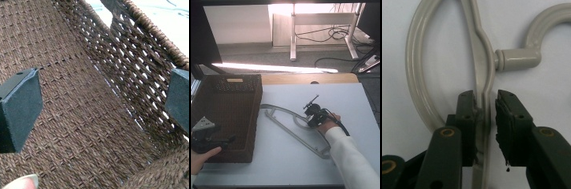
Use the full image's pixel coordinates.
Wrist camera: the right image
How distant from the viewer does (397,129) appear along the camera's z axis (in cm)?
9.4

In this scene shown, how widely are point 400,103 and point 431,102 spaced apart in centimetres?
2.8

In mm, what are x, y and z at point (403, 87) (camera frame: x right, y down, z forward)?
(-45, -4, 105)

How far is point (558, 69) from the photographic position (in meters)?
0.120

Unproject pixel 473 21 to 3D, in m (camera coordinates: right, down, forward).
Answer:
(-0.002, -0.039, 0.094)

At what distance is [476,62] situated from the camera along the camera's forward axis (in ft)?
0.308

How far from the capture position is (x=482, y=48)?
94 mm

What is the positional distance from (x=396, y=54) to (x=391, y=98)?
1.14 inches

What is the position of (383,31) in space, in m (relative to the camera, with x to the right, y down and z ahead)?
(-0.059, -0.040, 0.108)

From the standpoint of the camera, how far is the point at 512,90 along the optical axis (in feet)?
0.325

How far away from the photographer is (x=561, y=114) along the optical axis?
0.119 meters

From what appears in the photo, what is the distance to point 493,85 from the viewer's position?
3.84 inches

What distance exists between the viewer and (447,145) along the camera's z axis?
0.201 feet

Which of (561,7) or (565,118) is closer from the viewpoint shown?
(561,7)

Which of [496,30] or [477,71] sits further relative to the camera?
[496,30]

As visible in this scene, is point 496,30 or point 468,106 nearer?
point 468,106

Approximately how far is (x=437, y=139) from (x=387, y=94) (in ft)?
0.210

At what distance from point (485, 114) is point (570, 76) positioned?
0.069 metres

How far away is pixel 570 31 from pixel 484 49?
0.174 ft

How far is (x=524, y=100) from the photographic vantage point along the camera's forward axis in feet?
0.354
